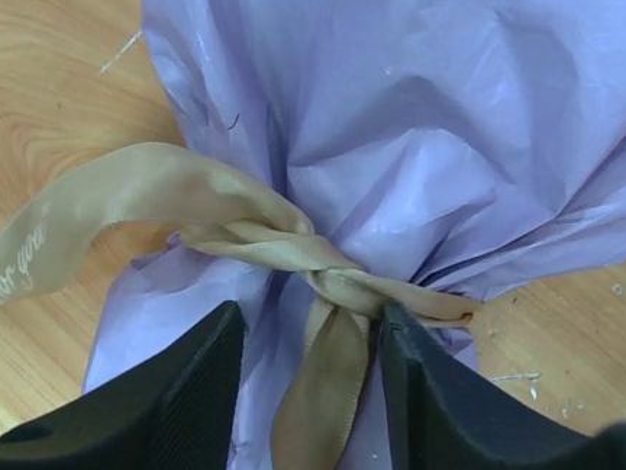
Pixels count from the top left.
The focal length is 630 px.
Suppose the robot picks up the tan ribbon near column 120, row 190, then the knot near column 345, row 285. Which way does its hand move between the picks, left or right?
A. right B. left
A

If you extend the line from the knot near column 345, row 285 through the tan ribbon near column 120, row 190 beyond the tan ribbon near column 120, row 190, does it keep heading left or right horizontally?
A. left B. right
A

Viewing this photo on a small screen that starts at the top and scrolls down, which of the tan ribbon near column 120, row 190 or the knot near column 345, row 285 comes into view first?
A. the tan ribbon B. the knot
A

